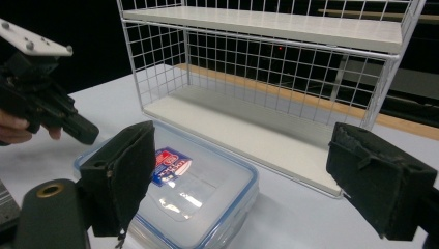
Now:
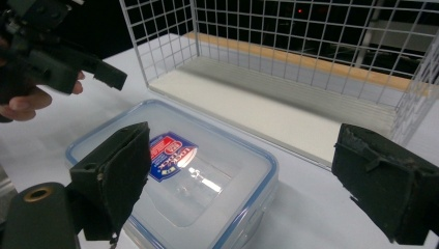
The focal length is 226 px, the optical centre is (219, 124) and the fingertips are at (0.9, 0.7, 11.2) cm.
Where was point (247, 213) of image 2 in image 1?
[233, 211]
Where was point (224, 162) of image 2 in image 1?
[213, 172]
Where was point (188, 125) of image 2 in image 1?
[183, 142]
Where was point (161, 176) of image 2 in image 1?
[161, 182]
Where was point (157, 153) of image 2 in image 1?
[157, 164]
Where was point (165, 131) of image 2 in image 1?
[163, 146]
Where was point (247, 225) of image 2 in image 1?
[233, 221]
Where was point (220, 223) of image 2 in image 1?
[211, 218]
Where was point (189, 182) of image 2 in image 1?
[185, 187]
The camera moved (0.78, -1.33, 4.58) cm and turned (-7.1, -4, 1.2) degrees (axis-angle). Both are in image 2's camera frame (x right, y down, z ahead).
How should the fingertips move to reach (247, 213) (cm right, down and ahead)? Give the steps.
Same point in image 1: (233, 211)
Lens distortion: small
With the camera's turn undone = (233, 211) rotated by (7.1, 4, -1.2) degrees = (250, 180)
Parallax in y = 180 − 213 = -33 px
Pixels from centre = 180 − 124 = 56 px
Depth = (focal length × move down − pixels from centre × move ahead) / parallax = (226 × (-1.33) − 56 × 4.58) / (-33) = (-300.58 − 256.48) / (-33) = -557.06 / (-33) = 16.9 cm
Right of the camera = (x − centre x) × depth / focal length = (247 − 219) × 16.9 / 226 = 2.1 cm
Down from the camera = (y − centre y) × depth / focal length = (213 − 124) × 16.9 / 226 = 6.7 cm
From the fingertips = (right, down, depth) − fingertips = (2.1, 6.7, 16.9) − (0.9, 0.7, 11.2) = (1.2, 6.0, 5.7) cm
Between the fingers? no
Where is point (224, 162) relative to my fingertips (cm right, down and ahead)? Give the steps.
Same point in image 1: (213, 172)
Lens distortion: small
With the camera's turn undone = (213, 172) rotated by (7.1, 4, -1.2) degrees = (229, 143)
Parallax in y = 143 − 162 = -19 px
Pixels from centre = 143 − 124 = 19 px
Depth = (focal length × move down − pixels from centre × move ahead) / parallax = (226 × (-1.33) − 19 × 4.58) / (-19) = (-300.58 − 87.02) / (-19) = -387.6 / (-19) = 20.4 cm
Right of the camera = (x − centre x) × depth / focal length = (224 − 219) × 20.4 / 226 = 0.5 cm
Down from the camera = (y − centre y) × depth / focal length = (162 − 124) × 20.4 / 226 = 3.4 cm
From the fingertips = (right, down, depth) − fingertips = (0.5, 3.4, 20.4) − (0.9, 0.7, 11.2) = (-0.4, 2.7, 9.2) cm
Between the fingers? no
